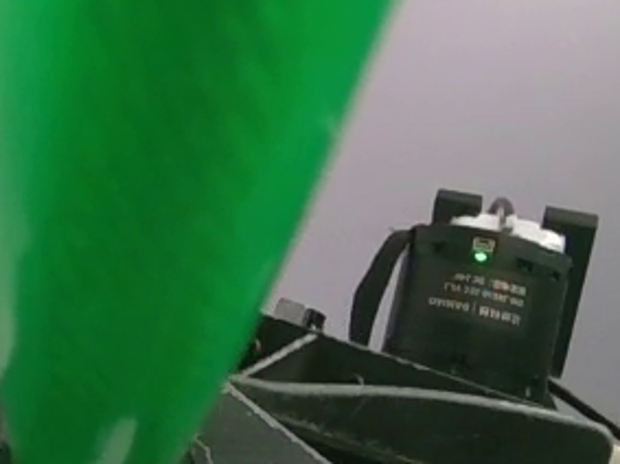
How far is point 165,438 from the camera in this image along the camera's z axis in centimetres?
8.5

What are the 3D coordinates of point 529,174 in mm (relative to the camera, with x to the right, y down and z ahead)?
(185, -52, 893)

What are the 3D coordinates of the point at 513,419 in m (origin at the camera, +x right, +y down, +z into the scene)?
(0.045, 0.043, 0.233)

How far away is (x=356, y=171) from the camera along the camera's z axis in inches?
35.64

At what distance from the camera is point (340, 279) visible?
0.91 meters

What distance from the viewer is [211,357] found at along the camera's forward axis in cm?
7.8

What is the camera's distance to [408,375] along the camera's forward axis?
25.7 centimetres

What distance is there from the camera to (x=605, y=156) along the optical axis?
2.913ft

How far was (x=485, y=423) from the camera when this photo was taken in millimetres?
231

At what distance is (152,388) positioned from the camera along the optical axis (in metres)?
0.08

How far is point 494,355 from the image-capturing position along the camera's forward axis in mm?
324

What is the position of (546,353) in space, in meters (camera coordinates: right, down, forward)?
(0.073, 0.039, 0.330)

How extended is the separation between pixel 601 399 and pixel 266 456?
2.826 ft
